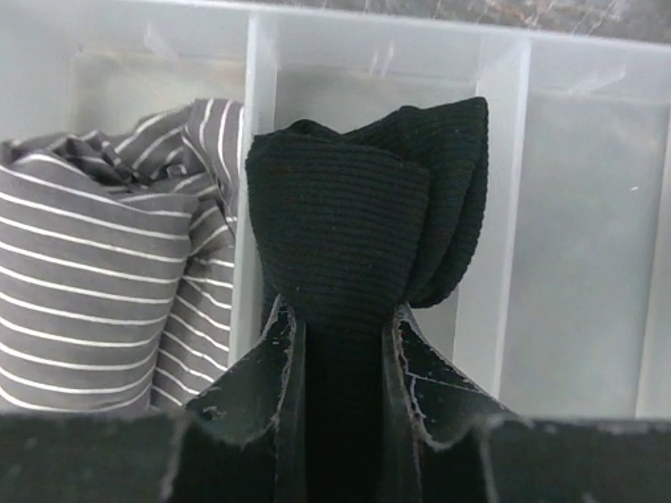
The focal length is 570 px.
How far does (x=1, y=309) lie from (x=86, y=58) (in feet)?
0.32

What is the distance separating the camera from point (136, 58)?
0.656ft

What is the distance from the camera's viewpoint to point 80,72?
20.0 centimetres

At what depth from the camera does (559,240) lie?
208 mm

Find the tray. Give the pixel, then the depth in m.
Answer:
(592, 62), 0.168 m

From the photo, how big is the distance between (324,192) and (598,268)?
13.3 cm

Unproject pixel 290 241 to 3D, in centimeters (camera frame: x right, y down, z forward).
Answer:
(-1.0, -0.2, 12.5)

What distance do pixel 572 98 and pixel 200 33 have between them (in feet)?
0.43

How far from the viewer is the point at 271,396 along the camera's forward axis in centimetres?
8.4

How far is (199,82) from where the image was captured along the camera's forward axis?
0.20 meters

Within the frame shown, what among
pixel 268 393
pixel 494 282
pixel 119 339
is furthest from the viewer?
pixel 494 282

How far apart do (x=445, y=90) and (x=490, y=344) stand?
0.09 metres

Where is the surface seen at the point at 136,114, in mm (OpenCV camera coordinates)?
(-69, -48, 202)

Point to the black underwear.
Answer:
(367, 208)

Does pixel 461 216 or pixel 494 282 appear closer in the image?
pixel 461 216

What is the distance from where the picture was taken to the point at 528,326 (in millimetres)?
211

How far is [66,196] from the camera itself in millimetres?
146

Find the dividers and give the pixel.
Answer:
(503, 188)

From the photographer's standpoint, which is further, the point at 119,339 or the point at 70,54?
the point at 70,54

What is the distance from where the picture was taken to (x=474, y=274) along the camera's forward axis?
0.20 m
